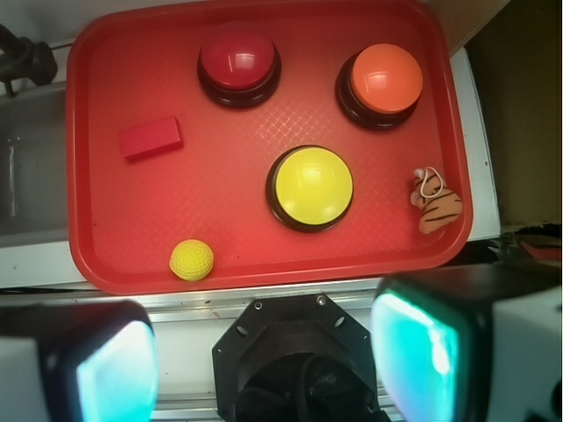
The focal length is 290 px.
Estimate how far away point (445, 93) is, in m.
0.286
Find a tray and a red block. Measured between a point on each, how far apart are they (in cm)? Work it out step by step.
Tray: pixel (132, 76), depth ≈ 29.3 cm
Red block: pixel (157, 136), depth ≈ 27.9 cm
Offset in the image plane ≈ 7.6 cm
Depth offset = 29.3 - 27.9 = 1.4 cm
Straight-line distance = √(offset in the image plane² + depth offset²) = √(7.6² + 1.4²) = 7.7 cm
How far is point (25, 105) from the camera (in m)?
0.300
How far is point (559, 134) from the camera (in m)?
0.221
